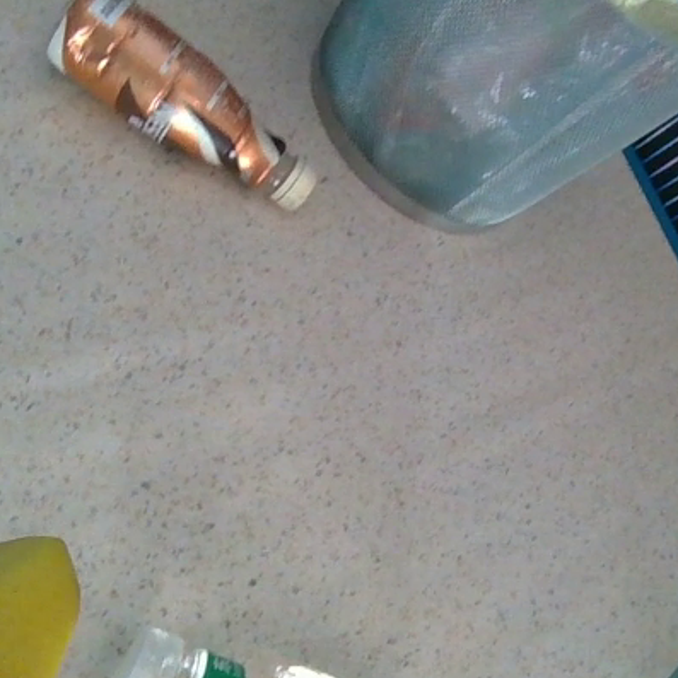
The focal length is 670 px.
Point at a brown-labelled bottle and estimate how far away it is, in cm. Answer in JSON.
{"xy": [110, 45], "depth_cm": 35.5}
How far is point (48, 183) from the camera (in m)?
0.36
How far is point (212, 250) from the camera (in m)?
0.40
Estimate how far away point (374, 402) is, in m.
0.43
